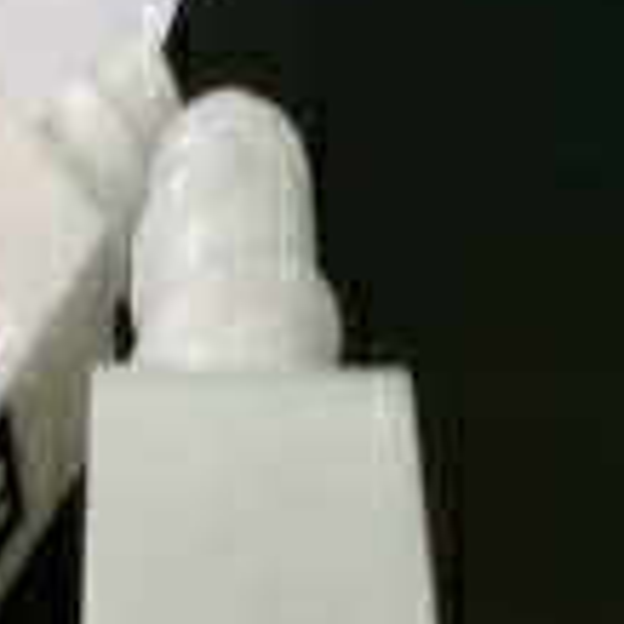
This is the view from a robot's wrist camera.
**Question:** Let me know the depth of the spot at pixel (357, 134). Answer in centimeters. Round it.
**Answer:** 19

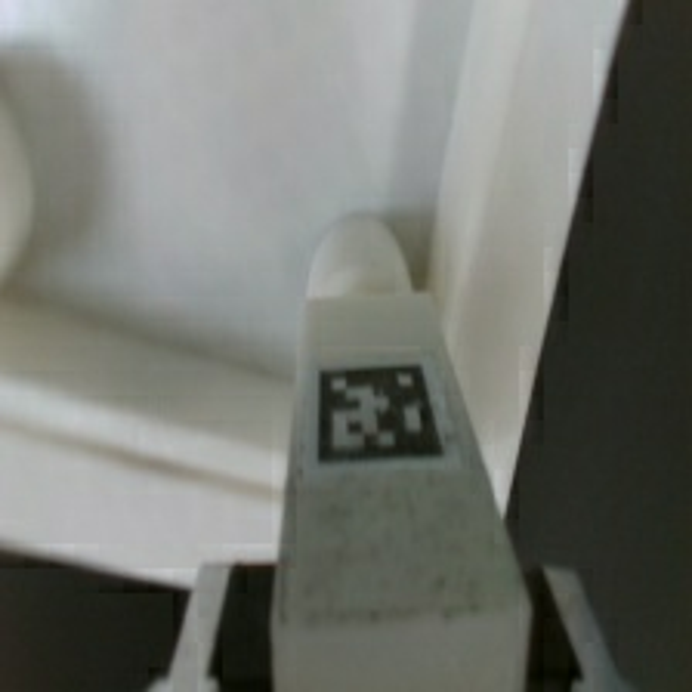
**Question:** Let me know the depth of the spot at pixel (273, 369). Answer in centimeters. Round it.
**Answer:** 16

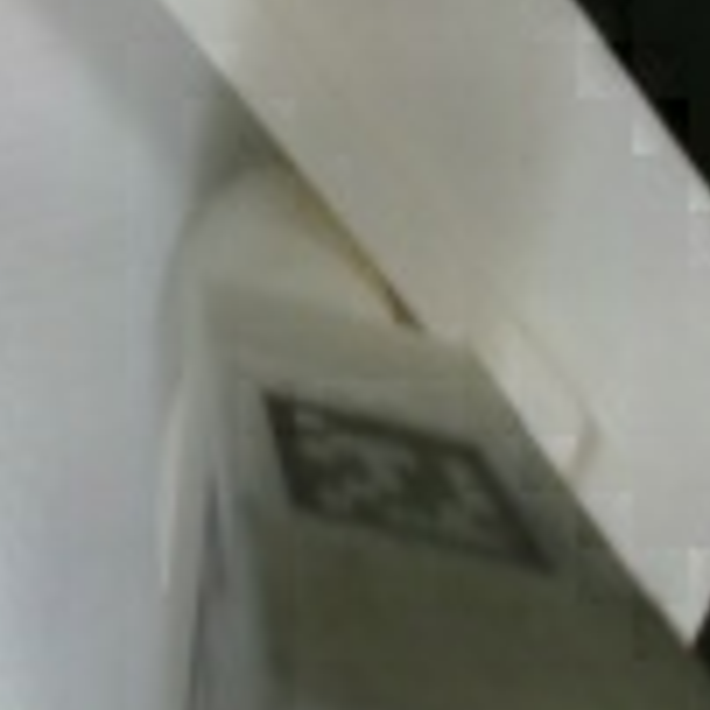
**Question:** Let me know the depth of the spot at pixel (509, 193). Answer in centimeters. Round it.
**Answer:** 12

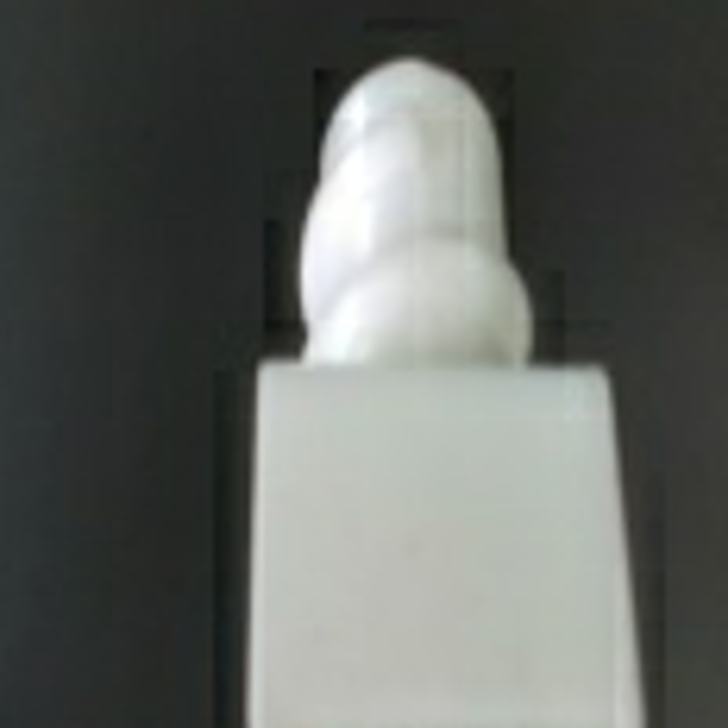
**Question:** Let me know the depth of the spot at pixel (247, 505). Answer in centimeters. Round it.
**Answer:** 17

